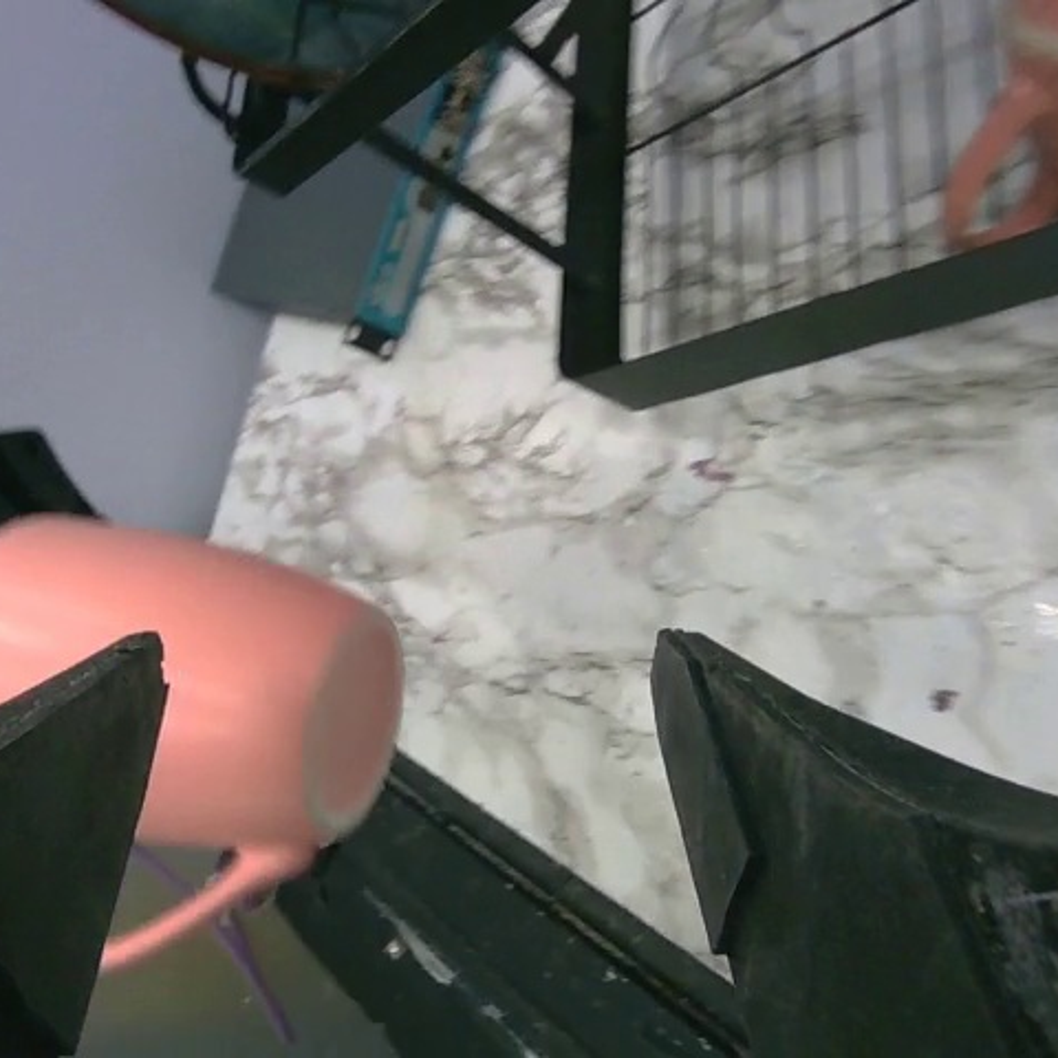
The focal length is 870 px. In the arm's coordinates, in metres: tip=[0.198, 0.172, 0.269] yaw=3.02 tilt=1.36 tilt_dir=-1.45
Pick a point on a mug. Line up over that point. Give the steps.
Mug: at (283, 666)
Going straight down, the gripper lands at: (977, 760)
Gap right in the image ≈ -0.059 m
Gap up in the image ≈ 0.009 m
Image right, in the arm's axes = (cos(yaw), sin(yaw)) = (cos(3.02), sin(3.02)) = (-0.993, 0.121)
Image up, in the arm's axes = (-sin(yaw), cos(yaw)) = (-0.121, -0.993)
Move = gap right · image right + gap up · image up = -0.059 · (-0.993, 0.121) + 0.009 · (-0.121, -0.993) = (0.057, -0.016) m
Target = tip + move = (0.198, 0.172) + (0.057, -0.016) = (0.255, 0.156) m
Distance to move = √(0.057² + (-0.016)²) = 0.059 m
Already lined up (within 0.02 m)? 0.059 ≥ 0.02, so no
